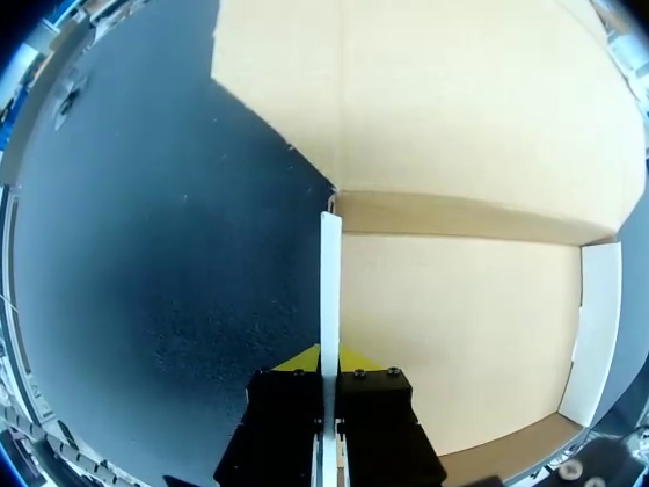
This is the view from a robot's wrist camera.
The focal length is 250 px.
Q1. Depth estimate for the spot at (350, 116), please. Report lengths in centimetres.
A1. 12.1 centimetres

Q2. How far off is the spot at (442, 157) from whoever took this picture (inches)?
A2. 4.5 inches

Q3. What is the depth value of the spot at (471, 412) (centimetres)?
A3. 10.2 centimetres

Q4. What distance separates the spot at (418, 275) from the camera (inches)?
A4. 4.4 inches

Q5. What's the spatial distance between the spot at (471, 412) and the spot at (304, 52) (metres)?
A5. 0.252 metres

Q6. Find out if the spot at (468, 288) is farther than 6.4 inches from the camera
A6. no

